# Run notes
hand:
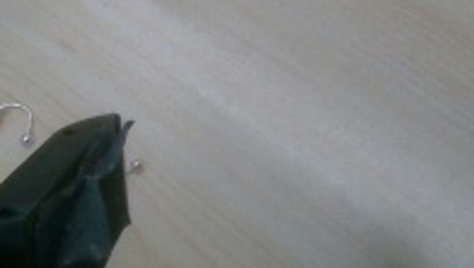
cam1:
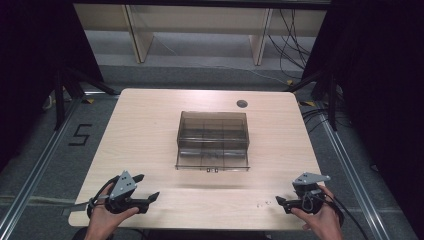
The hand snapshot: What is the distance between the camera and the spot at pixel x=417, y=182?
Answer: 13.8 centimeters
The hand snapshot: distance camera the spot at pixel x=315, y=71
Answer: 14.8 centimeters
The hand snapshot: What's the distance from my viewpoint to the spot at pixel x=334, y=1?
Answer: 15.4 centimeters
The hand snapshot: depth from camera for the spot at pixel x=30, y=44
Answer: 15.6 centimeters
